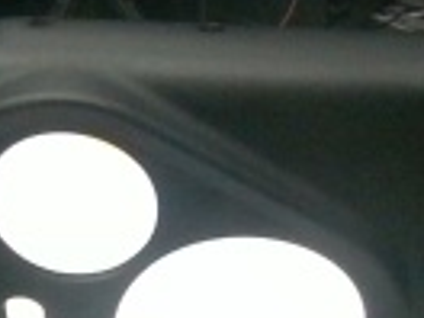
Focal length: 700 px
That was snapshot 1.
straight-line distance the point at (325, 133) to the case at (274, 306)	2 centimeters
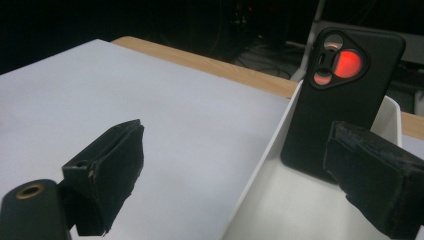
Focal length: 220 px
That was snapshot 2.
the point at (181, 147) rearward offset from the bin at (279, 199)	6 centimeters
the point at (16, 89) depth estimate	41 centimeters
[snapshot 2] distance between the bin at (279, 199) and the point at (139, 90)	31 centimeters
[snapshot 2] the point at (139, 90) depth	41 centimeters
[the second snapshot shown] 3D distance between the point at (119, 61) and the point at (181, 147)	32 centimeters
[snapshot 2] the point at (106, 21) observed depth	132 centimeters
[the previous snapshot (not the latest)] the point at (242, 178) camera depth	7 centimeters
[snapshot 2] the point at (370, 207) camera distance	7 centimeters
